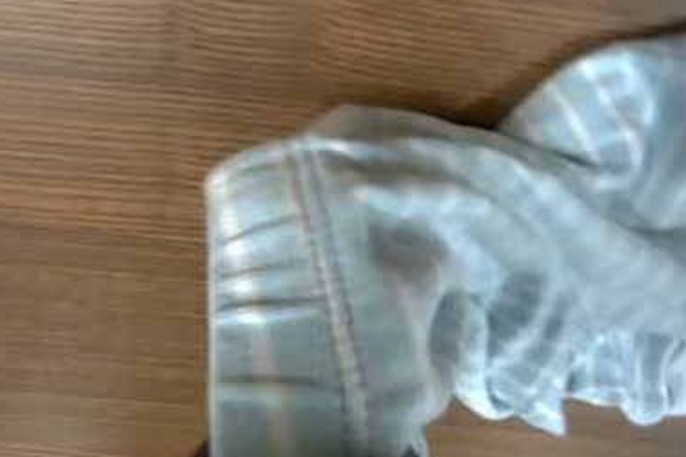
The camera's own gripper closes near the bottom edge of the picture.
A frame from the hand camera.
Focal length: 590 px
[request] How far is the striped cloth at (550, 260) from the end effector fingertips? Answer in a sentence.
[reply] The gap between the jaw tips and the striped cloth at (550, 260) is about 12.2 centimeters.
